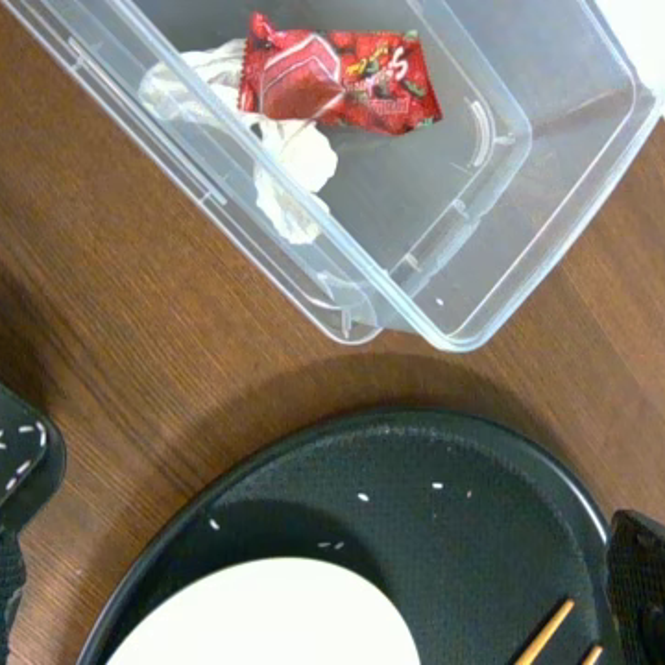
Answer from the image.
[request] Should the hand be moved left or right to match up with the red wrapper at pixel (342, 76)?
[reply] Pretty sure it's right.
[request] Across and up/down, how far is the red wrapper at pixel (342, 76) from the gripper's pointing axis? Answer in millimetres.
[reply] It's 12 millimetres to the right and 56 millimetres up.
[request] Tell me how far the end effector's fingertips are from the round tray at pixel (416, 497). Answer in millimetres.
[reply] 276 millimetres from the fingertips.
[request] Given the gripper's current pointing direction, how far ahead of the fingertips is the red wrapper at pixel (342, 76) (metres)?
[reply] Looks like 0.265 metres.
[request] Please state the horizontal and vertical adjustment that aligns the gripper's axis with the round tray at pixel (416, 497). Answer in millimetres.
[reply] The in-plane displacement from the gripper axis to the round tray at pixel (416, 497) amounts to 59 millimetres to the right and 173 millimetres down.
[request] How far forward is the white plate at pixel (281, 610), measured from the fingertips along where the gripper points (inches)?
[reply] 6.0 inches from the fingertips.
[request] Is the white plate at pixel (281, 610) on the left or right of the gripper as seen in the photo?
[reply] Left, as far as I can tell.
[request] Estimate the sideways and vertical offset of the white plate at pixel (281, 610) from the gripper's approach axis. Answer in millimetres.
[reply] In the gripper frame, pointing the fingers straight at the white plate at pixel (281, 610) calls for a shift of 20 millimetres to the left and 203 millimetres down.
